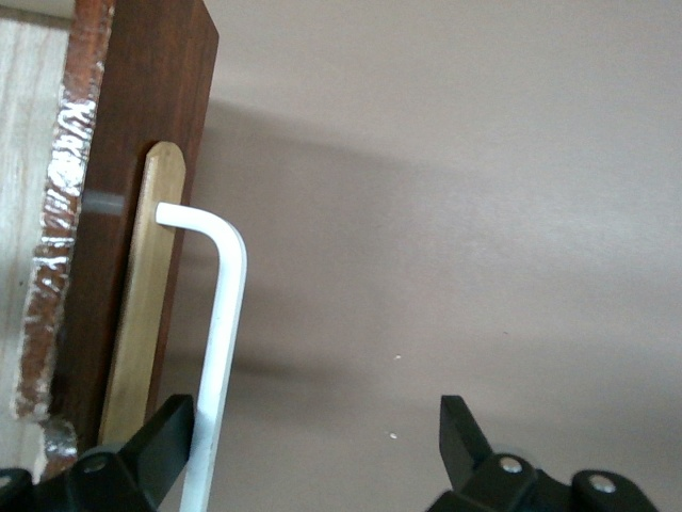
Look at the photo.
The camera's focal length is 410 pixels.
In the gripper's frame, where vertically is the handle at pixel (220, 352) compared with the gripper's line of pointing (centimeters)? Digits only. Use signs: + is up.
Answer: 3
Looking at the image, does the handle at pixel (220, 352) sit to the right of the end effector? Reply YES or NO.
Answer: NO.
